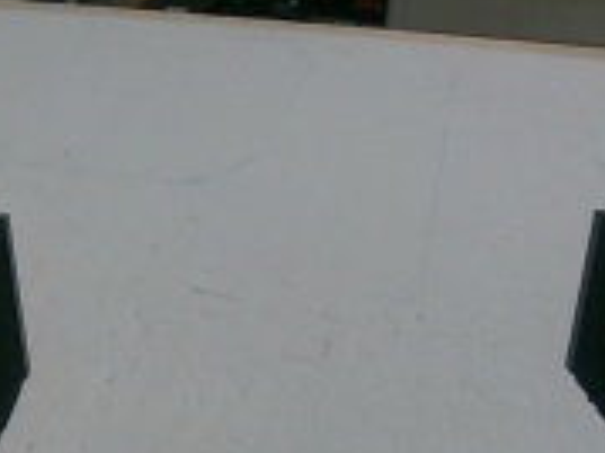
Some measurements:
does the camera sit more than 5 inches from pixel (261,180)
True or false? True.
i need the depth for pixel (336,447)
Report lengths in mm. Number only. 168
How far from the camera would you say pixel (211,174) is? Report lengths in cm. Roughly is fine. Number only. 28
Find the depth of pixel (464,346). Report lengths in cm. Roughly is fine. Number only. 20
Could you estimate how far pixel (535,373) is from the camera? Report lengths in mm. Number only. 193
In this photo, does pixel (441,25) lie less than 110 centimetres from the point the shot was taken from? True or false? False.
